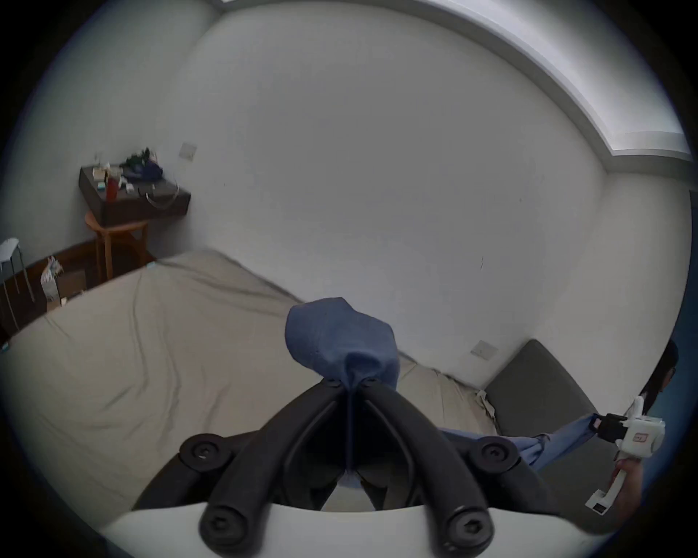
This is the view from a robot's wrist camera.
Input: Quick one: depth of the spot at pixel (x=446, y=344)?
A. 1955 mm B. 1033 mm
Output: B
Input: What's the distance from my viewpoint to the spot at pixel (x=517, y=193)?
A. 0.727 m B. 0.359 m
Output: A
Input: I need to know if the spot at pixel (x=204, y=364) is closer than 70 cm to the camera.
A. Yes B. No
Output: A
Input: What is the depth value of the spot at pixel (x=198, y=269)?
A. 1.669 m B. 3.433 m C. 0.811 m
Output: C
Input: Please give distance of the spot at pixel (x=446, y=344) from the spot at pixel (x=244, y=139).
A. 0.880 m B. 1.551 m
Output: B
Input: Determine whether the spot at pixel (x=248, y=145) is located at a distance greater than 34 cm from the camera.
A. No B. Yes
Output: B
